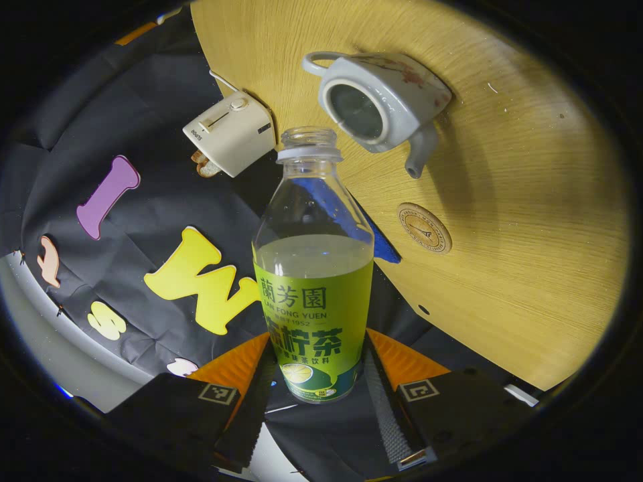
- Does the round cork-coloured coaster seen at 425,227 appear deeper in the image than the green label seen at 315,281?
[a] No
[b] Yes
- [b] Yes
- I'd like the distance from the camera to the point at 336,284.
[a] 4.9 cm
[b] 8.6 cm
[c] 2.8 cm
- [b] 8.6 cm
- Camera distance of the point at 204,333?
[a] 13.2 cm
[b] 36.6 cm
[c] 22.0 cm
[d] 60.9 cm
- [d] 60.9 cm
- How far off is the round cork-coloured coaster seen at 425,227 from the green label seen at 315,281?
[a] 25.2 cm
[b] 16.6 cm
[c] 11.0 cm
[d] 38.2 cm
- [a] 25.2 cm
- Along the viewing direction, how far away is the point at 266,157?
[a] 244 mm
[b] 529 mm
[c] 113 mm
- [b] 529 mm
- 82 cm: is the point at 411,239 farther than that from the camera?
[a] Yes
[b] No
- [b] No
